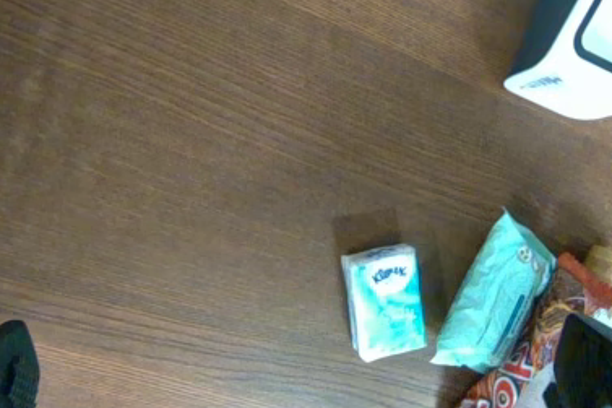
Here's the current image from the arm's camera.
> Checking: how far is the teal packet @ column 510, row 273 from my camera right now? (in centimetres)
40.0 cm
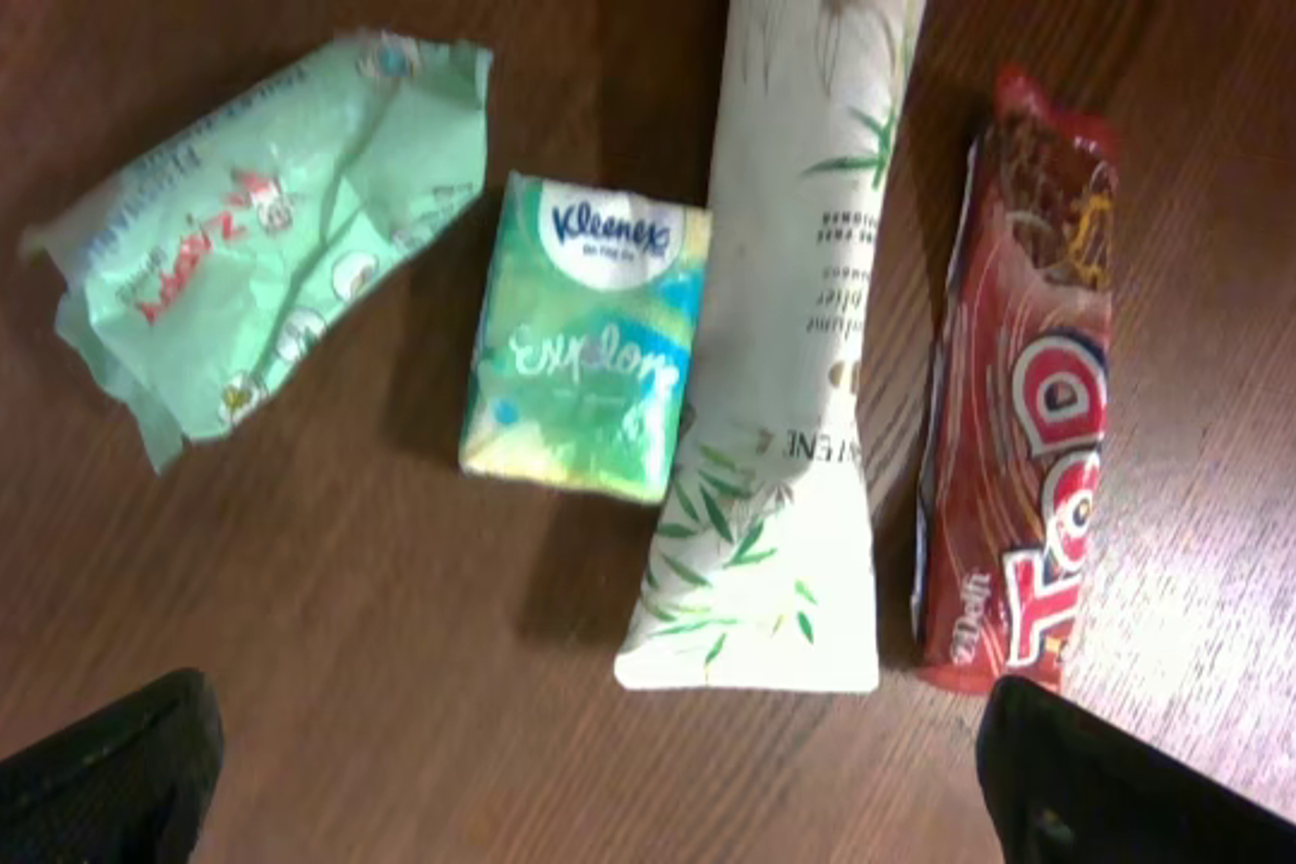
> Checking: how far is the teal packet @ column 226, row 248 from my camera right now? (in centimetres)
16.3 cm
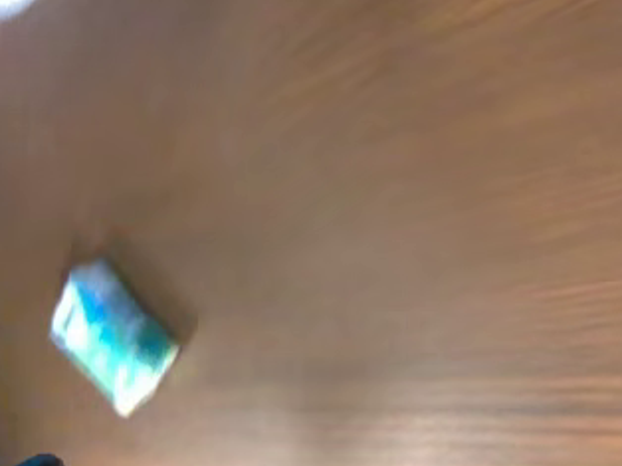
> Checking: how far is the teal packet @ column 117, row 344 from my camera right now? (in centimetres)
37.2 cm
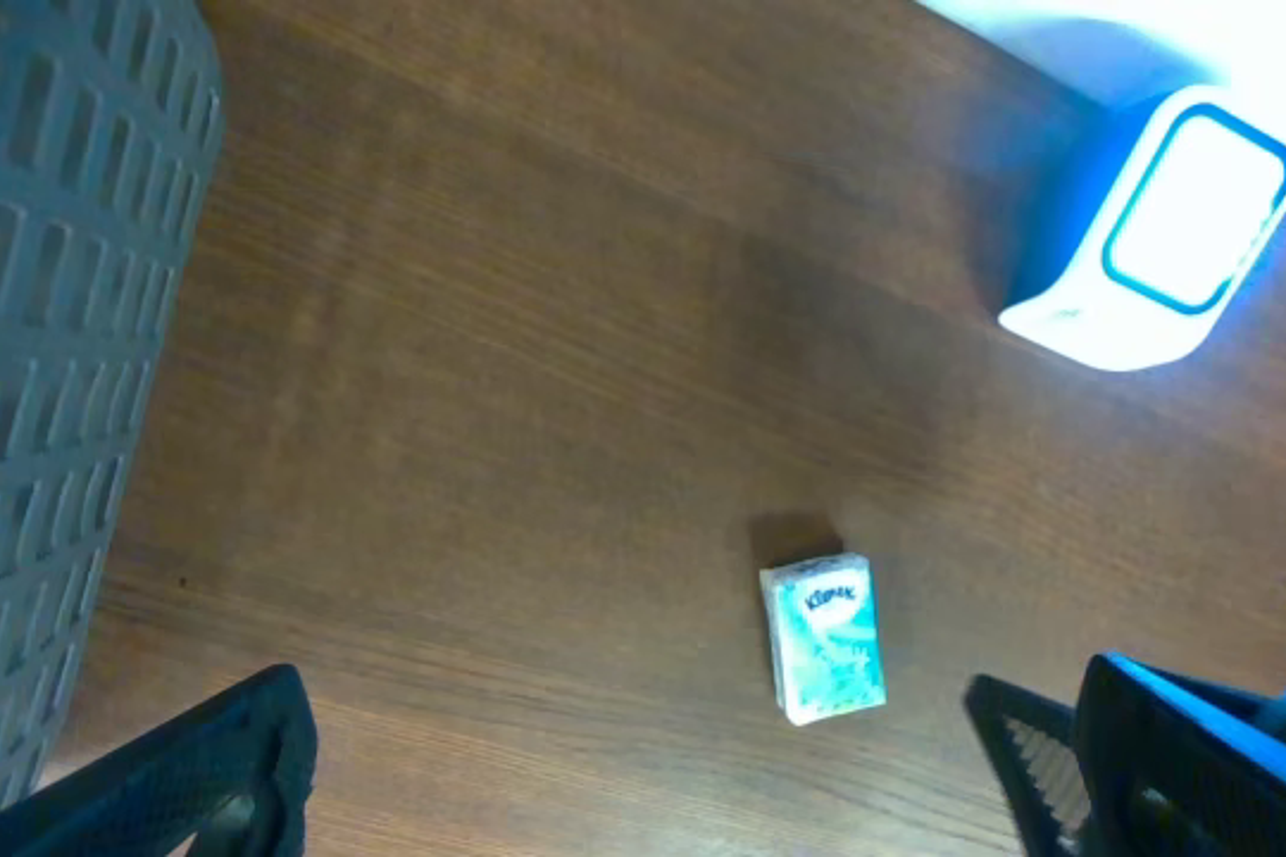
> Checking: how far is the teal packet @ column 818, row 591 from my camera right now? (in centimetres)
37.9 cm
